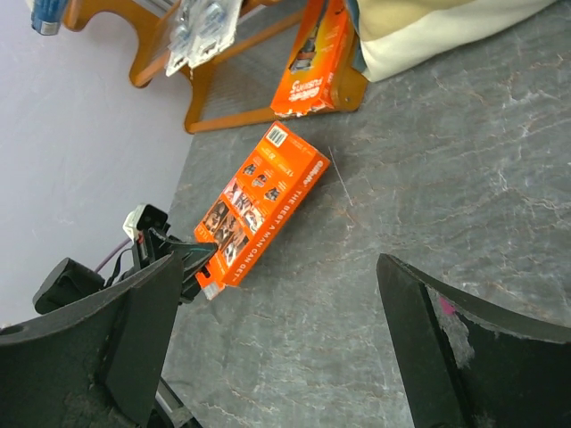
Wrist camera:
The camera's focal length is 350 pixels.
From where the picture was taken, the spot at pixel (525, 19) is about 287 millimetres away.
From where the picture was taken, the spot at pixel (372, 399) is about 287 millimetres away.
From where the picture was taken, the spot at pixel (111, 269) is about 739 millimetres away.
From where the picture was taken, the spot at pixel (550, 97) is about 256 millimetres away.
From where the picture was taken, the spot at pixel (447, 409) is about 89 millimetres away.
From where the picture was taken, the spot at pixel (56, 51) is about 647 millimetres away.
